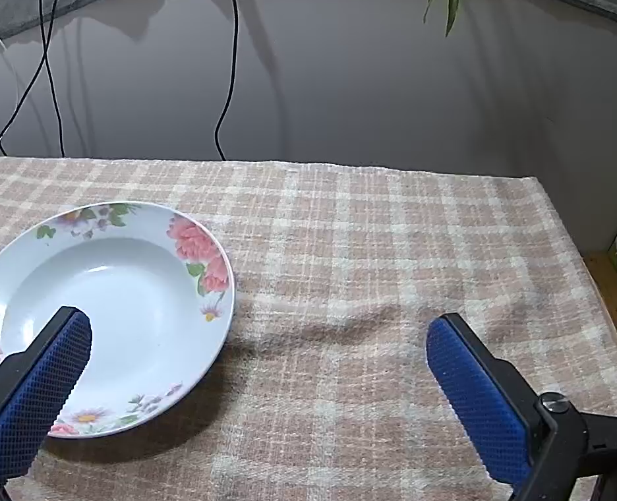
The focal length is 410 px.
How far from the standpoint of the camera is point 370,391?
0.714 ft

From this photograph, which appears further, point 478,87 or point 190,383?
point 478,87

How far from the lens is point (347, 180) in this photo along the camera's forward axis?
36.4 cm

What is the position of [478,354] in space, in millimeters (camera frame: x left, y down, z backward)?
(-42, 26, -91)

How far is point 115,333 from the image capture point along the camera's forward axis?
0.750ft

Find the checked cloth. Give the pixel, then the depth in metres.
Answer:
[352, 310], 0.259 metres

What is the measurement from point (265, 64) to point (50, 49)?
1.000ft

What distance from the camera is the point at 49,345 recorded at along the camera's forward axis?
0.266 feet

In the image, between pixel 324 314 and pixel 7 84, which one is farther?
pixel 7 84

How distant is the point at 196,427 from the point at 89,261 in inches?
5.71

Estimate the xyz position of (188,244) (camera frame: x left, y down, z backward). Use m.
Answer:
(0.078, -0.003, -0.259)

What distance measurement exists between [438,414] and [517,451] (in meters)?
0.152

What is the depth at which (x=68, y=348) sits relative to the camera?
0.088m

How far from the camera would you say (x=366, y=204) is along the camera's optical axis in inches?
13.40

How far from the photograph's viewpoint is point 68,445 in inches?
6.82

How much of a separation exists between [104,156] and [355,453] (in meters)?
0.544

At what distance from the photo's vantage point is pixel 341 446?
0.193 meters

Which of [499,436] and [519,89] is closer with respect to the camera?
[499,436]
